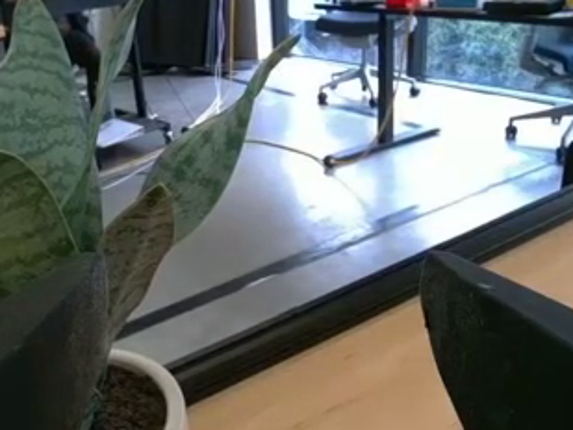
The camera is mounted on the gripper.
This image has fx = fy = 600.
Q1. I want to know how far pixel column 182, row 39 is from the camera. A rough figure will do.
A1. 459 cm from the camera.

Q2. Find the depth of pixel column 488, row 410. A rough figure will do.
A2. About 9 cm from the camera.

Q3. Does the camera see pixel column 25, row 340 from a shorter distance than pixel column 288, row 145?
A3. Yes

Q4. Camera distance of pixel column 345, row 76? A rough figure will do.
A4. The depth is 421 cm.

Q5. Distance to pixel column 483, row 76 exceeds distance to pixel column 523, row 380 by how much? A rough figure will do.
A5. Pixel column 483, row 76 is farther by 403 cm.

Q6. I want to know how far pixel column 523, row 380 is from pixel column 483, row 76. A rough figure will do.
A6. My estimate is 433 cm.

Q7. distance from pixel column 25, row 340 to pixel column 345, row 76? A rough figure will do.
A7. Somewhere around 428 cm.

